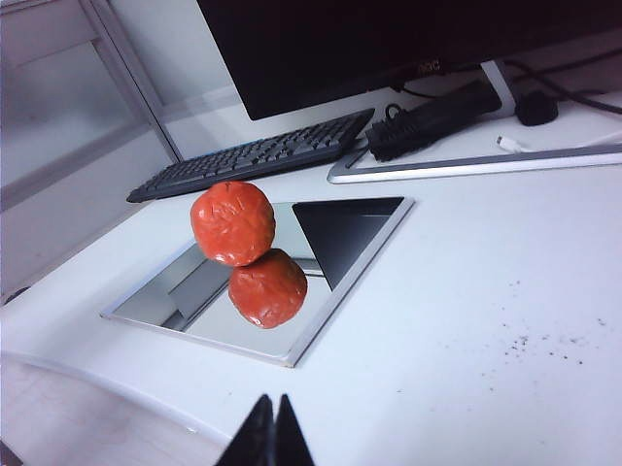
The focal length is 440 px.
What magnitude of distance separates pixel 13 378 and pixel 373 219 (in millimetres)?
379

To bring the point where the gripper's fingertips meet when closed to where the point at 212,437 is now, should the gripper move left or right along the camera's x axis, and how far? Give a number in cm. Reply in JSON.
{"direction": "left", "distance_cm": 5.1}

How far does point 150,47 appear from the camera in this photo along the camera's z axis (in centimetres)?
91.6

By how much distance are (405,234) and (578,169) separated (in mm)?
139

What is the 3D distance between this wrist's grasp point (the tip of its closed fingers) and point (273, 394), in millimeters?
174

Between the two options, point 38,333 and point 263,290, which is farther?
point 38,333

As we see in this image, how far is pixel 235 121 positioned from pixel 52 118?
35.2 centimetres

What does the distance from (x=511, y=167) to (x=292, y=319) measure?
22.5 centimetres

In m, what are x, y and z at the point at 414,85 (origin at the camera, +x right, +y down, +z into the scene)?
(0.122, -0.181, 0.550)

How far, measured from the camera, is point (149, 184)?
30.68 inches

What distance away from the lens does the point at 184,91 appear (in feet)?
3.093

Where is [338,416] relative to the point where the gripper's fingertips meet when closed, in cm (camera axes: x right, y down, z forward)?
(2.0, 5.8, 13.2)

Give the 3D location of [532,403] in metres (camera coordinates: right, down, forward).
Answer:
(0.095, 0.076, 0.195)

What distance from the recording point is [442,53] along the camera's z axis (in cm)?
40.9

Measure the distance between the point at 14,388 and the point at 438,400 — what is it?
400 mm

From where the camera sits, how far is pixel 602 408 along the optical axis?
0.182 metres

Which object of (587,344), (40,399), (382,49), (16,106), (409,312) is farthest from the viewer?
(16,106)

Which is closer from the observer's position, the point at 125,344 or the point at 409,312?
the point at 409,312

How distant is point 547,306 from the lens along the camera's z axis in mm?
238

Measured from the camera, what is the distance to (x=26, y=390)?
1.313 ft

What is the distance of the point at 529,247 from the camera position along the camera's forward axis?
28.6 cm

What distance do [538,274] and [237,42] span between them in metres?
0.436

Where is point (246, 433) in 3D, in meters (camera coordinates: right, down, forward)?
(-0.013, 0.038, 0.084)

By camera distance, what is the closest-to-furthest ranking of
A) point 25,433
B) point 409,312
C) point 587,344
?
point 587,344 < point 409,312 < point 25,433

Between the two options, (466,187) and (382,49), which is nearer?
(466,187)

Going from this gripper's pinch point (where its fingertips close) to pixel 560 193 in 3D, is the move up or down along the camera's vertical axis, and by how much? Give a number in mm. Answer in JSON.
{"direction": "up", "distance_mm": 65}

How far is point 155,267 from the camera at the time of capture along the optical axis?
49.5 centimetres
